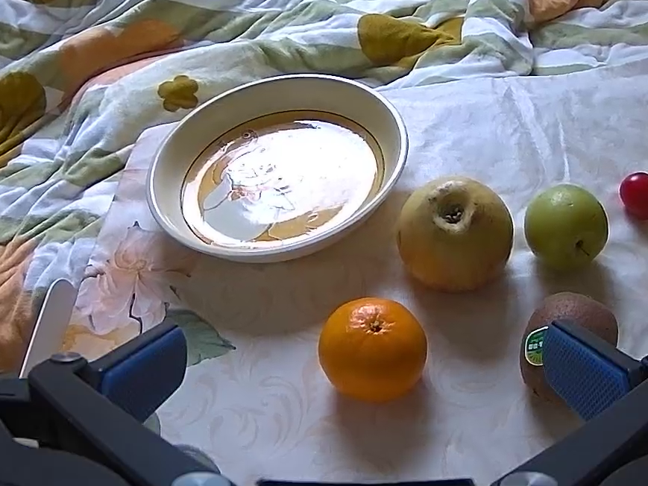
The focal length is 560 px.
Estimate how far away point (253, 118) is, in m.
0.470
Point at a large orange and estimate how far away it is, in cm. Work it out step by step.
Position in the image: (373, 349)
Endpoints: (318, 340), (426, 359)
Apparent size = √((426 - 318)² + (359 - 340)²) = 110 px
Physical size ≈ 5.7 cm
Depth = focal length × physical size / apparent size = 560 × 5.7 / 110 = 29.0 cm
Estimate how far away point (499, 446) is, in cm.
26.6
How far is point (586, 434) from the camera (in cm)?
7.2
